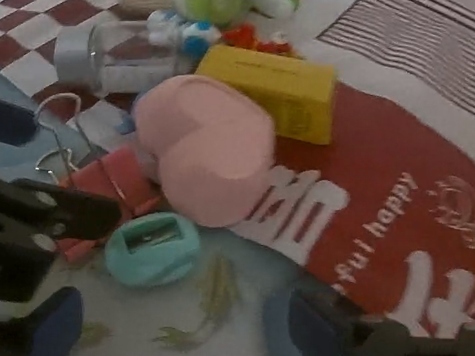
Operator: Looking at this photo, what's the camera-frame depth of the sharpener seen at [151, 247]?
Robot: About 19.4 cm from the camera.
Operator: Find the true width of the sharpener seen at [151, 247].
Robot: I'd say 4.0 cm.
